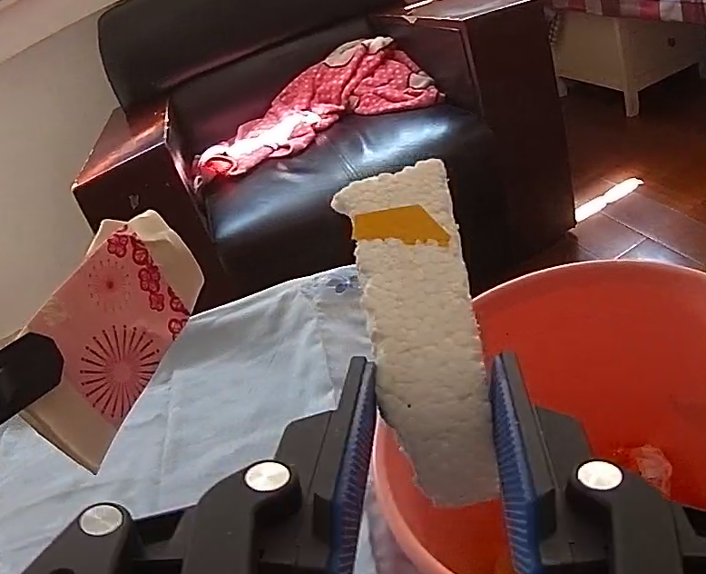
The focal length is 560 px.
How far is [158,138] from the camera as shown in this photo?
867 mm

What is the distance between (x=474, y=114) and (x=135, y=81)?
817mm

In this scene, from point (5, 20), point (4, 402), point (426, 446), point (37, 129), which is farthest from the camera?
point (37, 129)

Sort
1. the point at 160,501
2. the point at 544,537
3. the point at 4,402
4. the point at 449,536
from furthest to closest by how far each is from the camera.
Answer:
the point at 160,501 > the point at 449,536 > the point at 4,402 > the point at 544,537

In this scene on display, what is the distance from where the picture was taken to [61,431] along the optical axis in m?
0.162

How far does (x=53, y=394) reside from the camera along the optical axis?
0.162 m

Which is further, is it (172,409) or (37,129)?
(37,129)

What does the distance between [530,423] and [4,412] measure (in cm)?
14.6

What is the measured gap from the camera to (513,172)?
1056mm

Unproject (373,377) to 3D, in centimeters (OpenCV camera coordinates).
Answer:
(0.4, 2.0, 12.0)

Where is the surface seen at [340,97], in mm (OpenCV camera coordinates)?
(-34, -423, 1210)

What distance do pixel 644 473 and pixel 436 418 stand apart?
31.0 cm

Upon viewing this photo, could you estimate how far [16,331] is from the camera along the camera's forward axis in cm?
160.0

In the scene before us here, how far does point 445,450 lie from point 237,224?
2.858 ft

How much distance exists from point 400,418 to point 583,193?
135.0cm

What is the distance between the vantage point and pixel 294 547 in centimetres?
7.3

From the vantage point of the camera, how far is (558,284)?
32.6cm

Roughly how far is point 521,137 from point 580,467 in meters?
1.039

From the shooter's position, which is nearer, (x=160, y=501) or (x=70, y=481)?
(x=160, y=501)

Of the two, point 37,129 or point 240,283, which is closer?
point 240,283

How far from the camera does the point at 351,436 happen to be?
0.096m

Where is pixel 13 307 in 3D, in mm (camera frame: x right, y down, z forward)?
(-1102, 94, 1564)

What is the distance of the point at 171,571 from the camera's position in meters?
0.072
